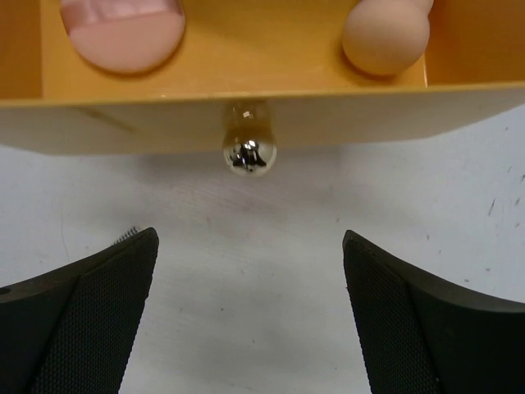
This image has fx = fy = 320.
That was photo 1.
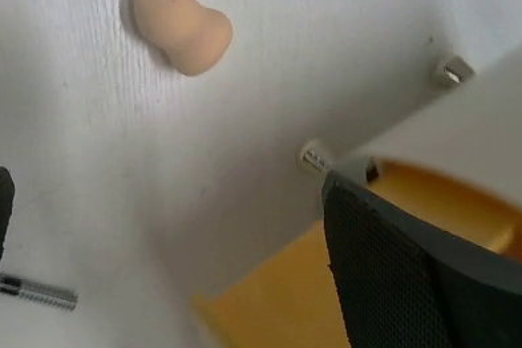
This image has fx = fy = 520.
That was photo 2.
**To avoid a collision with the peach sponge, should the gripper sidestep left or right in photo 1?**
left

